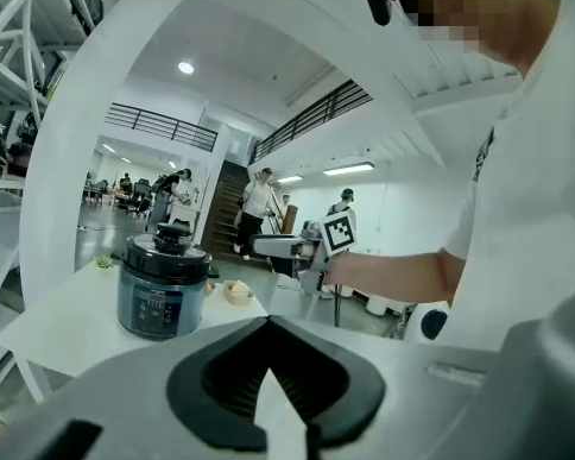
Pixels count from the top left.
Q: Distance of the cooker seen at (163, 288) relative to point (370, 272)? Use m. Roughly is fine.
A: 0.4 metres
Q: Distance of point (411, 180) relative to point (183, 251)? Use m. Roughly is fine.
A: 3.4 metres
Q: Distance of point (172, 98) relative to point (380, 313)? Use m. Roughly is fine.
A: 8.0 metres
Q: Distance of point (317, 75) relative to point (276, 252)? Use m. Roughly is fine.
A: 6.5 metres
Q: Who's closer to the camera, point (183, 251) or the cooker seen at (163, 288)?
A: the cooker seen at (163, 288)
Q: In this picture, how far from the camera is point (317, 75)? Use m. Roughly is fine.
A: 4.6 metres
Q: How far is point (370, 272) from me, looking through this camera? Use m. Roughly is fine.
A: 0.3 metres
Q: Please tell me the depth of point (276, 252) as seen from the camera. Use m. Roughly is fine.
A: 0.3 metres
